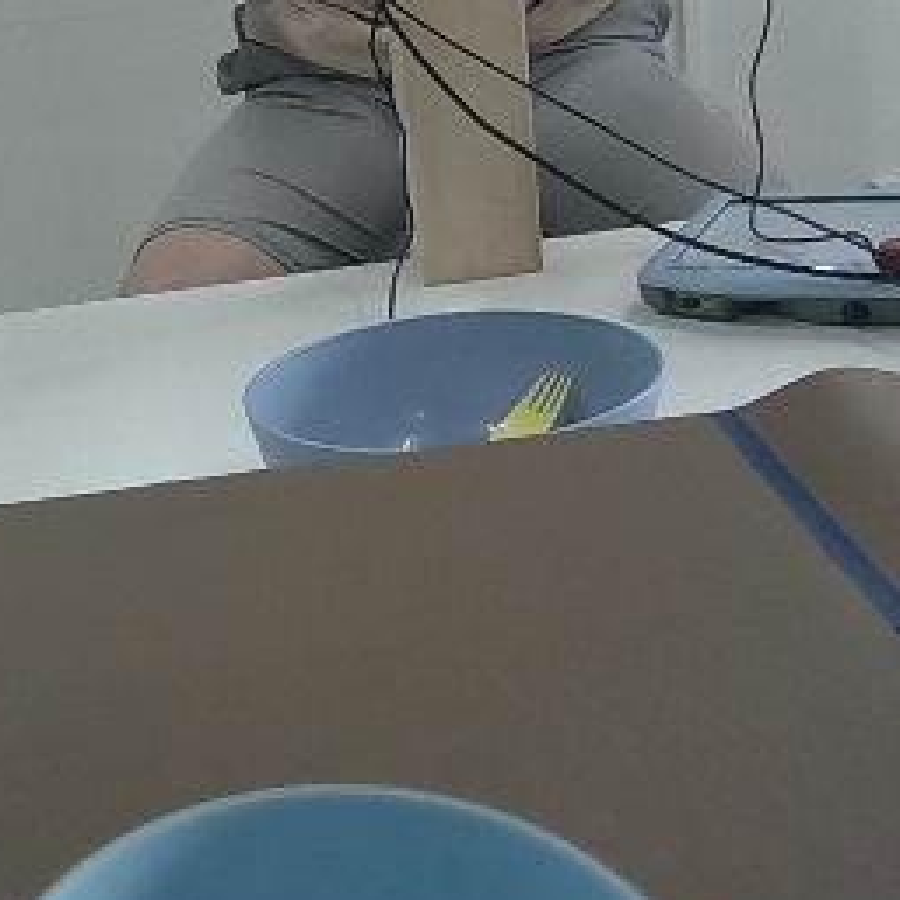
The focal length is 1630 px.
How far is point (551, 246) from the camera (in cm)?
129.6
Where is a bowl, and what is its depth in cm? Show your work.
Pixel: (411, 383)
Opposite edges: (245, 406), (658, 352)
Span in the image = √((658 - 245)² + (406 - 352)²) = 417 px
Real span ≈ 19.7 cm
Depth = focal length · real span / span in the image = 1630 · 19.7 / 417 = 77.0 cm
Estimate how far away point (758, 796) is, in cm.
41.9
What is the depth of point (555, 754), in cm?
45.0
